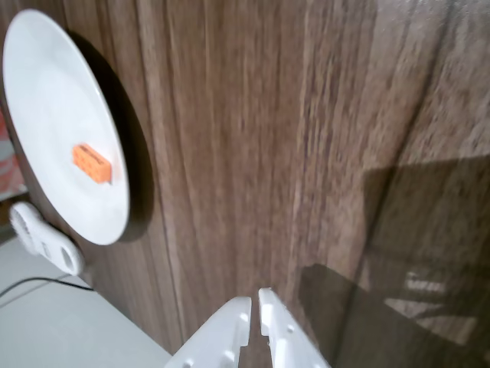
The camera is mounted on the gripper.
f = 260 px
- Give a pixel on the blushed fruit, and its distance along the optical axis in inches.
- I'd need a view that shows the blushed fruit, and this one doesn't.
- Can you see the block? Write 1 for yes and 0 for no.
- 1
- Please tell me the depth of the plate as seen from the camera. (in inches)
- 9.7 inches
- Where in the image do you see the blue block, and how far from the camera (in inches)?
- I can't find the blue block in this picture.
